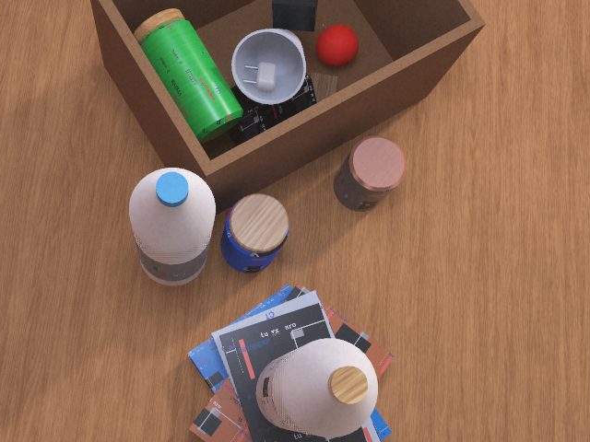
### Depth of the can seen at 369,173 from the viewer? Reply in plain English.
The can seen at 369,173 sits about 947 mm away.

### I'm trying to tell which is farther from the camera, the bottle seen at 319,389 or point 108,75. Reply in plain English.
Point 108,75, by depth.

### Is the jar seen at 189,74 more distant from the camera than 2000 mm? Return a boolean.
False

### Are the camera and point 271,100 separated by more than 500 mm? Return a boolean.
True

